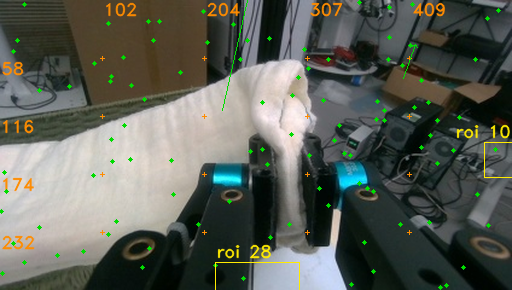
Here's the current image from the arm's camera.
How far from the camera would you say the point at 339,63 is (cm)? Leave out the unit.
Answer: 257
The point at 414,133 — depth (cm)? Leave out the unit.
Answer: 134
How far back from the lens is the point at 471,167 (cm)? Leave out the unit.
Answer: 162
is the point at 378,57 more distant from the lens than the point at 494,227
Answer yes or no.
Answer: Yes.
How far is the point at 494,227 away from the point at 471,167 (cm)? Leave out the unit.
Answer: 46
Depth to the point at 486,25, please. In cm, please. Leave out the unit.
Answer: 222
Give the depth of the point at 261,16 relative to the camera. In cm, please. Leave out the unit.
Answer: 114
